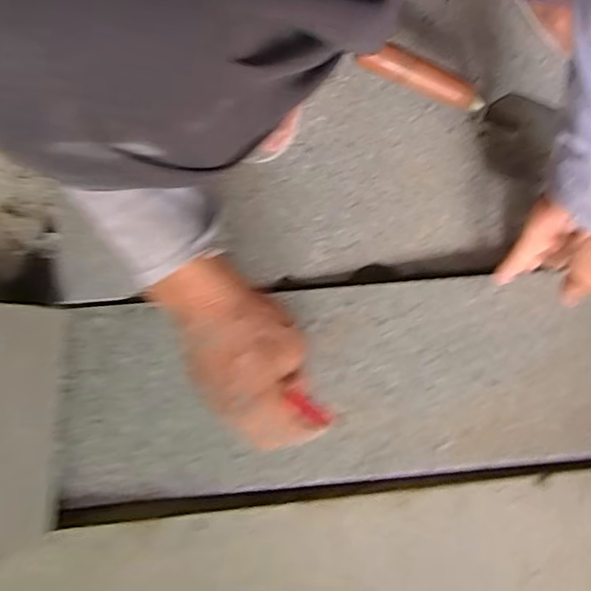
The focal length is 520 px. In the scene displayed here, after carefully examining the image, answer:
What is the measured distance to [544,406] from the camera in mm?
434

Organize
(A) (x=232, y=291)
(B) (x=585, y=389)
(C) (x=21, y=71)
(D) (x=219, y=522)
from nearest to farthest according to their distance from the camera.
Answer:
(C) (x=21, y=71)
(A) (x=232, y=291)
(B) (x=585, y=389)
(D) (x=219, y=522)

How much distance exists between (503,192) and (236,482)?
0.340 m

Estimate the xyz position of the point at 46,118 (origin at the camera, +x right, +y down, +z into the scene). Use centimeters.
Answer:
(-6.5, -4.9, 14.9)

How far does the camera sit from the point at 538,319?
437 millimetres

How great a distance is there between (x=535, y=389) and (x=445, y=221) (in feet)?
0.545

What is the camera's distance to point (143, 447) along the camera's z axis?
495 mm

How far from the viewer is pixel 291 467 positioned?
467mm

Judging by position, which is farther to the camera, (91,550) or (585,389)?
(91,550)

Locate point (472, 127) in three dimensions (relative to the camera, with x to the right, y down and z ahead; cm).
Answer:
(17.8, -16.7, 47.6)

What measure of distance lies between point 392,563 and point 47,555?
25.9 cm

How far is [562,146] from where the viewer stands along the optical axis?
0.332 m

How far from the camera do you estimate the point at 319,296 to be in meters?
0.485

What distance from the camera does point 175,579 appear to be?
0.478m

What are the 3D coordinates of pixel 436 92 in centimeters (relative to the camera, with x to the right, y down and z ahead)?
(12.5, -17.8, 41.8)

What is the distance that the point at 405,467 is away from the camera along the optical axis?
454mm

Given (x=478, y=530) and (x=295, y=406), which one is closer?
(x=295, y=406)

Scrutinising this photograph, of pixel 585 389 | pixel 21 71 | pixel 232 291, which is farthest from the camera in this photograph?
pixel 585 389

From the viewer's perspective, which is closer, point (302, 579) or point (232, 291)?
point (232, 291)

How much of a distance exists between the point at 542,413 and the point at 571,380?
0.120 feet

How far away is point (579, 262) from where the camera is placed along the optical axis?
35.1 centimetres

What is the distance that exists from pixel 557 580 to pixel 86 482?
14.79 inches

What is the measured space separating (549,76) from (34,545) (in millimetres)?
598
